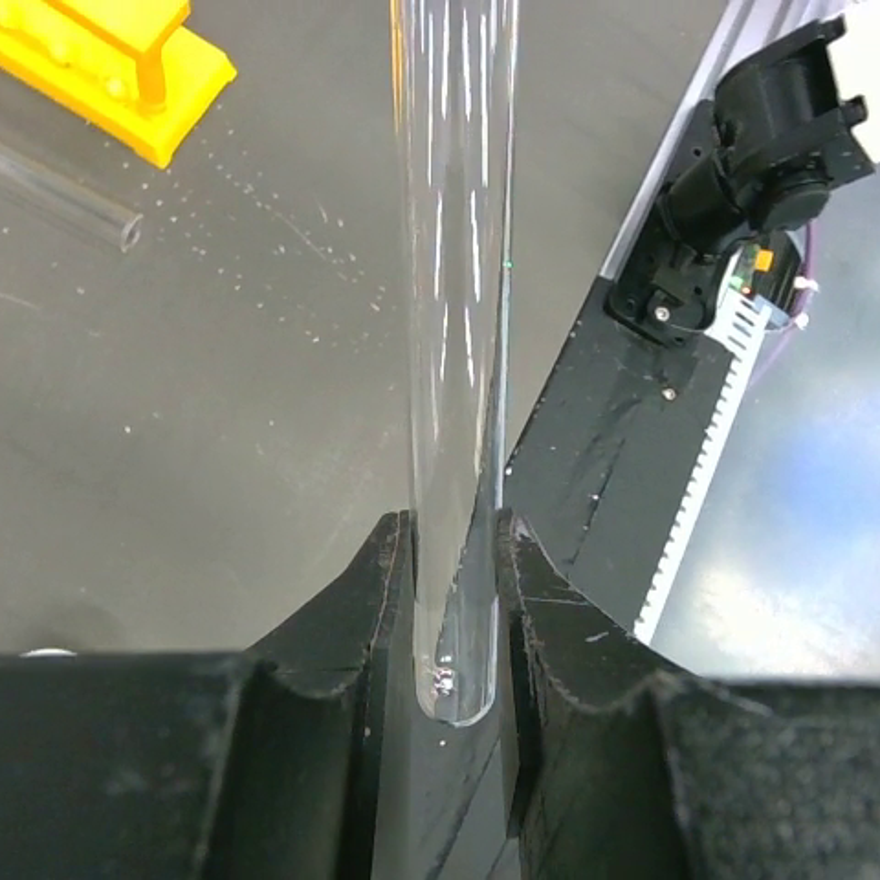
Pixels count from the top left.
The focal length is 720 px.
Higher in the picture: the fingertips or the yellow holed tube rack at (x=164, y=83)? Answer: the yellow holed tube rack at (x=164, y=83)
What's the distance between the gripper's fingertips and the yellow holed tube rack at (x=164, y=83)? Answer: roughly 0.333 metres
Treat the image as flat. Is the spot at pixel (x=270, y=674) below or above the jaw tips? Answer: below
